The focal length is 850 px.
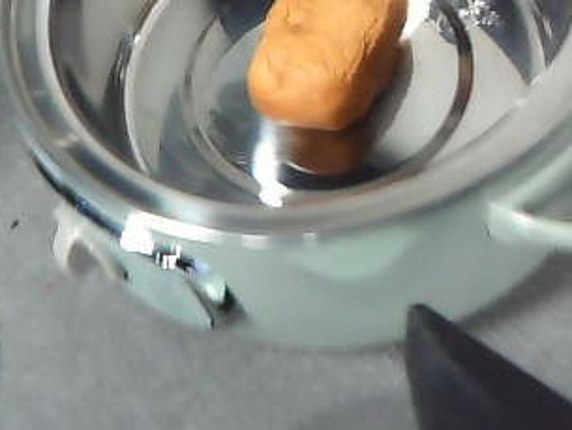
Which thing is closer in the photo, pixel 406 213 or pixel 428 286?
pixel 406 213

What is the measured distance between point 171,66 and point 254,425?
0.175 metres

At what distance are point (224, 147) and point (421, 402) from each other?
293 mm

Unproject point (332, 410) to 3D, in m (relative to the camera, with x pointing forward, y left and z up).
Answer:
(0.379, -0.019, -0.083)

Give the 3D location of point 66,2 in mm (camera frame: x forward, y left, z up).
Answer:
(354, 95, 91)

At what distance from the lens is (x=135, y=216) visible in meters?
0.286

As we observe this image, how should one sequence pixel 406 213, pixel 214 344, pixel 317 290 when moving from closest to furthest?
pixel 406 213 < pixel 317 290 < pixel 214 344

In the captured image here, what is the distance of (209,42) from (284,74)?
98 millimetres

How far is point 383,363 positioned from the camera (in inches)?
15.12

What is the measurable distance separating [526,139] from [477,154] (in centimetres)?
1.5

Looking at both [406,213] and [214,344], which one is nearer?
[406,213]

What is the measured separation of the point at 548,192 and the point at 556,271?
0.117 metres

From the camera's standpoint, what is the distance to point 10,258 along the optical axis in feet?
1.426

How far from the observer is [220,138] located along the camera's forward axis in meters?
0.407

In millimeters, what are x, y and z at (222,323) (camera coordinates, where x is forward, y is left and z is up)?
(339, 25, -43)

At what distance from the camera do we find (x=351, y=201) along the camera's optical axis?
0.270 metres

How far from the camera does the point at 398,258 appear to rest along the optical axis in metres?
0.287

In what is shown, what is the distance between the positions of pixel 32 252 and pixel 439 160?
244 mm

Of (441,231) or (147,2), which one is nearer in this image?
(441,231)

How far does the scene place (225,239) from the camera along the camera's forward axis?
0.276m

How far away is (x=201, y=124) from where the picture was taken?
411mm

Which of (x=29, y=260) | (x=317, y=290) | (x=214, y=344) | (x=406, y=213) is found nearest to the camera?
(x=406, y=213)

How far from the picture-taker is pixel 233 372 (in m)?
0.392
